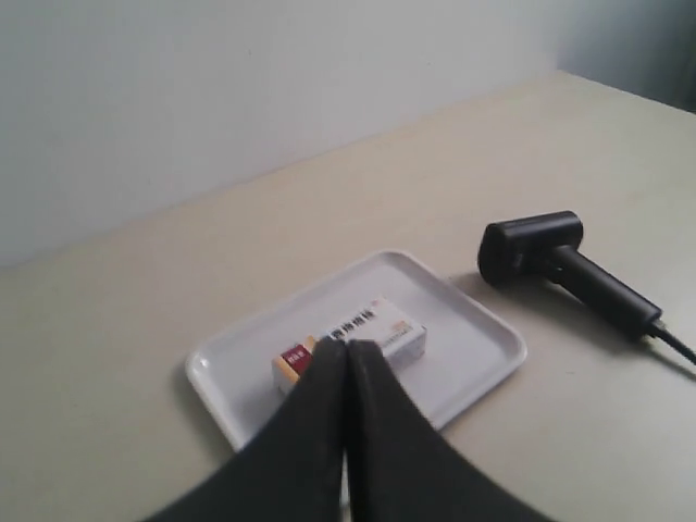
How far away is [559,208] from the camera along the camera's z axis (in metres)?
0.67

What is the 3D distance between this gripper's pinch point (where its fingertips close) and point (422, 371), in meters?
0.37

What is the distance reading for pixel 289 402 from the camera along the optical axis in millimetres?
87

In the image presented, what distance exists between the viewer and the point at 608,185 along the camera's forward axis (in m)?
0.71

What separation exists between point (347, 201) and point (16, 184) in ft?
1.22

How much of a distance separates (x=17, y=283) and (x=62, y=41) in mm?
267

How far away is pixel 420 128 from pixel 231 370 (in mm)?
543

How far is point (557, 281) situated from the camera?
512mm

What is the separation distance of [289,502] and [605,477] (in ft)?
1.34

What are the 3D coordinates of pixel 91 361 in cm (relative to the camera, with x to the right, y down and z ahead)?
(-23.6, 11.6, 50.2)

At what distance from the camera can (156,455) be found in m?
0.42

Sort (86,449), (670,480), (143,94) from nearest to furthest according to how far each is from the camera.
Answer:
(670,480) → (86,449) → (143,94)

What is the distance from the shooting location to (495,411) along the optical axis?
1.438 ft

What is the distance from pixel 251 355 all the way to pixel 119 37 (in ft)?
1.14

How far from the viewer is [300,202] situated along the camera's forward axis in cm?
70.9

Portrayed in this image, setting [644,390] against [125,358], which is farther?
[125,358]

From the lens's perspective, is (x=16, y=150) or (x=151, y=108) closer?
(x=16, y=150)

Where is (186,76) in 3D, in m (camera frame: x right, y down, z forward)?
(-0.180, -0.181, 0.607)

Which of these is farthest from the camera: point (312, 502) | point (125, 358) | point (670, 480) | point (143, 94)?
point (143, 94)

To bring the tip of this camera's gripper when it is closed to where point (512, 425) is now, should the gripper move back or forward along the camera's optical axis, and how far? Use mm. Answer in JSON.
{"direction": "forward", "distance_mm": 308}

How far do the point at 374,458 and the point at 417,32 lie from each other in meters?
0.78

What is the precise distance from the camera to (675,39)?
1240mm

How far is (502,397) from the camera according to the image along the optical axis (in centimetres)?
44.9

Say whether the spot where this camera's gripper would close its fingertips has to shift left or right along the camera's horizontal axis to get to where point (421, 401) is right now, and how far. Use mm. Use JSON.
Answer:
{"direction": "right", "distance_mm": 61}

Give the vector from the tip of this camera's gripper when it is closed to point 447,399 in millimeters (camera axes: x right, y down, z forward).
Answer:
(83, 104, 329)

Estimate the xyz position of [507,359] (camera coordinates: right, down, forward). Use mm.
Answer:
(144, 109, 479)

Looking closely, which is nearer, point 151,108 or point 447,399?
point 447,399
